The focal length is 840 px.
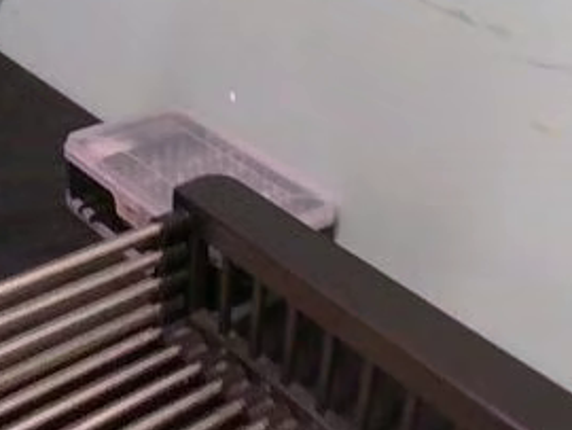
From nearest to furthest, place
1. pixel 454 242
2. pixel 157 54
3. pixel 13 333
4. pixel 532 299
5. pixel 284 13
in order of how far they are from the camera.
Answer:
pixel 13 333
pixel 532 299
pixel 454 242
pixel 284 13
pixel 157 54

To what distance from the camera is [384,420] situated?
0.357 metres

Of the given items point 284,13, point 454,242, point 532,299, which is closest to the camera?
point 532,299

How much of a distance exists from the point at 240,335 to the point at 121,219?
11.8 cm

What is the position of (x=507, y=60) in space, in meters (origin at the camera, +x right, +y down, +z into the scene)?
(0.097, -0.068, 0.369)

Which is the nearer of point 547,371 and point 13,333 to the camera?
point 13,333

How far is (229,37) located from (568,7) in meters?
0.233

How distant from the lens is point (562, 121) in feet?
1.167

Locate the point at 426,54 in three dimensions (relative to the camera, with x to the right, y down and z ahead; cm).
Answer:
(6.7, -7.7, 40.2)

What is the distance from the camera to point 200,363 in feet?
1.335

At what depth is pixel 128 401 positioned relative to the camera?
382 mm

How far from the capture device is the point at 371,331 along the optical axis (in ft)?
1.061

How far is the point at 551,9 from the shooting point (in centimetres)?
34.4

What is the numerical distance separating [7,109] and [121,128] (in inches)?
6.95

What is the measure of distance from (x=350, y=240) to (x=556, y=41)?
0.179 metres

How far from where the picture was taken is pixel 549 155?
0.366m

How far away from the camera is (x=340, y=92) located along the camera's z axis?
45.7cm

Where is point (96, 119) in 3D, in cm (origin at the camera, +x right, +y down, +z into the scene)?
(-14.9, -7.5, 66.3)

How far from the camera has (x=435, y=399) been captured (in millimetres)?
307

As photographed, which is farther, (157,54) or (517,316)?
(157,54)

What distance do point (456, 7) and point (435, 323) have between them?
0.148 meters

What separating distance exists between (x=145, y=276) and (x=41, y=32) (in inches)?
14.80
